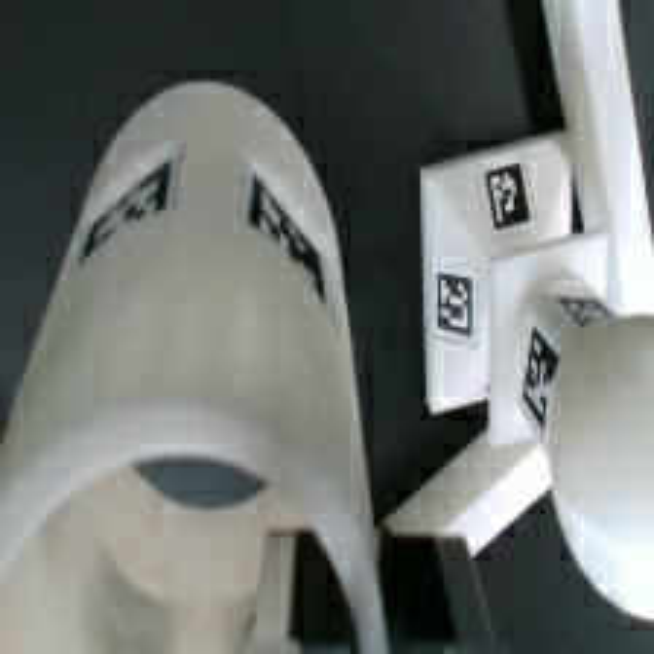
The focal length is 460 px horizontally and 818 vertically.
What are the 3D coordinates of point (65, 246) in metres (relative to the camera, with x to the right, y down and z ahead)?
(-0.144, -0.023, 0.251)

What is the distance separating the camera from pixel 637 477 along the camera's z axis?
15.4cm

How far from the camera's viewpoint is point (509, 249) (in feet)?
0.837

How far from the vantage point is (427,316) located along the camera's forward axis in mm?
276

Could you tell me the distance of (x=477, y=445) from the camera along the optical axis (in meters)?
0.294

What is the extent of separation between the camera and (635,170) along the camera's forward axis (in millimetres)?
246

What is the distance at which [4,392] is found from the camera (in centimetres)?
26.3

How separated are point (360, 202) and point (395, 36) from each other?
0.053 metres

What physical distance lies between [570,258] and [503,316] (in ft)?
0.111

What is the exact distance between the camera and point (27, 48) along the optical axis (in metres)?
0.229

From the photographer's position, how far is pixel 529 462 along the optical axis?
274 millimetres

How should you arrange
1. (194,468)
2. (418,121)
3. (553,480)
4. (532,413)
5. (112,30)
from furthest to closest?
1. (194,468)
2. (418,121)
3. (112,30)
4. (532,413)
5. (553,480)

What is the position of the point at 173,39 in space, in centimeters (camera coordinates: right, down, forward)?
(-8.0, -8.1, 23.6)

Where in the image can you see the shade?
[205,322]

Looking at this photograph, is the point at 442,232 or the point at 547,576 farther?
the point at 547,576

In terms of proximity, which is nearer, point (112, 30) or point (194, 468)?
point (112, 30)

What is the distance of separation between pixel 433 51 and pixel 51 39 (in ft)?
0.643

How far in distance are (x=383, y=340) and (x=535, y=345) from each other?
0.314 feet
